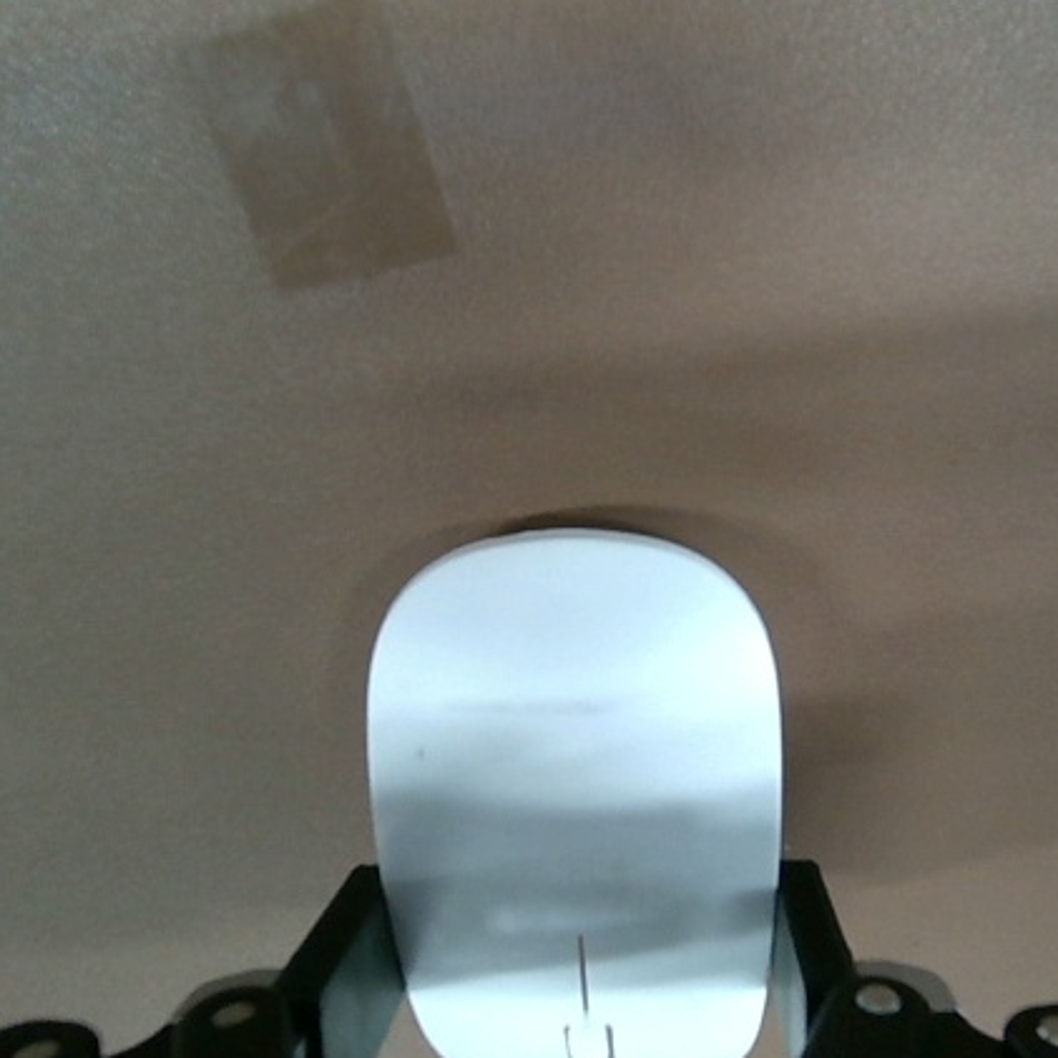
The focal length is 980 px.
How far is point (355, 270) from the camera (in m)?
0.121
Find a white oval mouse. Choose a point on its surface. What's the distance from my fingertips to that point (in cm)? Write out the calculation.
Where the fingertips would meet: at (587, 907), depth ~ 16.4 cm
White oval mouse: at (576, 692), depth ~ 13.4 cm
Ahead = object depth - fingertip depth = 13.4 - 16.4 = -3.0 cm
Right of the fingertips ~ 0.0 cm
Down from the fingertips ~ -4.1 cm
Straight-line distance = sqrt(ahead**2 + right**2 + down**2) = sqrt((-3.0)**2 + 0.0**2 + (-4.1)**2) = 5.1 cm
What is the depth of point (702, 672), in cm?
13.4
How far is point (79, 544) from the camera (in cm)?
13.8
